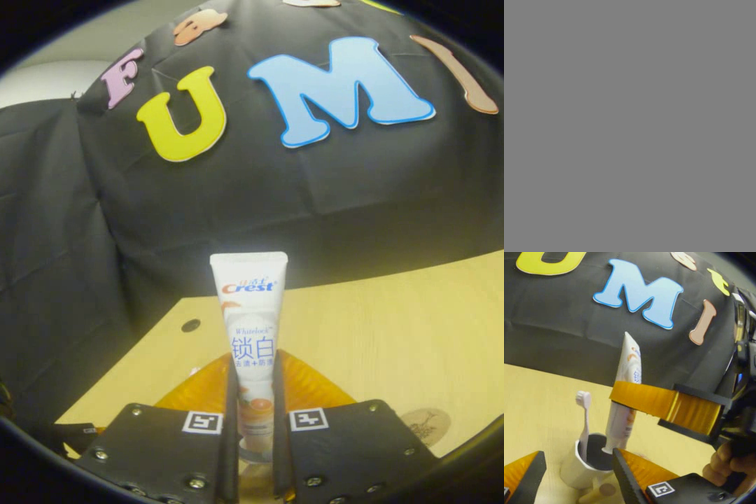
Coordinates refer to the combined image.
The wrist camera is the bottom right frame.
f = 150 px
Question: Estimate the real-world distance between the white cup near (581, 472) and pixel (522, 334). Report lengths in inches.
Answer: Approx. 22.5 inches.

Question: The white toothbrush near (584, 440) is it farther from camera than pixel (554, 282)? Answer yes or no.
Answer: No.

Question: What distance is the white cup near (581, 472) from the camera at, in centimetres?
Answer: Approx. 16.4 centimetres.

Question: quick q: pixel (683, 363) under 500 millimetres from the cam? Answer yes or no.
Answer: No.

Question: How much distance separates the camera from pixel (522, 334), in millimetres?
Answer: Approx. 444 millimetres.

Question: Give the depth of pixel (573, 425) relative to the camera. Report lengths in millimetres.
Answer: Approx. 338 millimetres.

